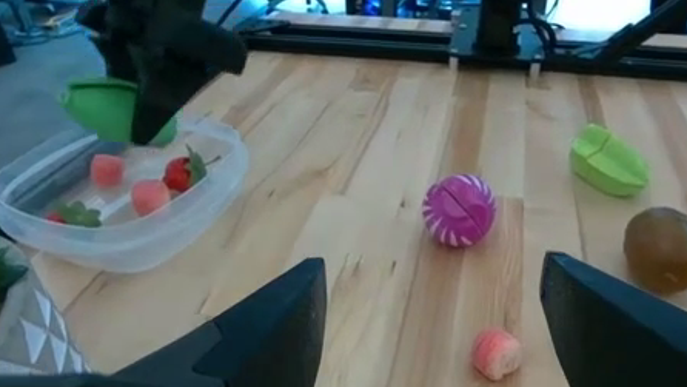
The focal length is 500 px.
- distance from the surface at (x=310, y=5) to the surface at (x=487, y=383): 3671 mm
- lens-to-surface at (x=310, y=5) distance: 3635 mm
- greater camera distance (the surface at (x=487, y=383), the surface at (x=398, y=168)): The surface at (x=398, y=168)
